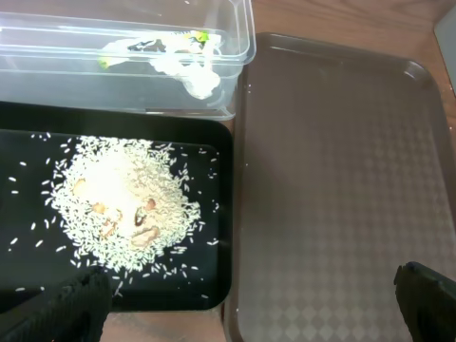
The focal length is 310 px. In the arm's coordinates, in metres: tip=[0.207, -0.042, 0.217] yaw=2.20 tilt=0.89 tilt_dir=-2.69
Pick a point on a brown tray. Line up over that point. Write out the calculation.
Brown tray: pixel (351, 208)
Spot straight below the gripper: (199, 297)
Offset right in the picture ≈ 0.171 m
Offset up in the picture ≈ 0.099 m
Picture right, in the arm's axes = (cos(yaw), sin(yaw)) = (cos(2.20), sin(2.20)) = (-0.589, 0.808)
Picture up, in the arm's axes = (-sin(yaw), cos(yaw)) = (-0.808, -0.589)
Move = offset right × picture right + offset up × picture up = 0.171 × (-0.589, 0.808) + 0.099 × (-0.808, -0.589) = (-0.181, 0.080) m
Target = tip + move = (0.207, -0.042) + (-0.181, 0.080) = (0.026, 0.038) m
Length of the move = √((-0.181)² + 0.080²) = 0.198 m
Lined up already (within 0.02 m)? 0.198 ≥ 0.02, so no
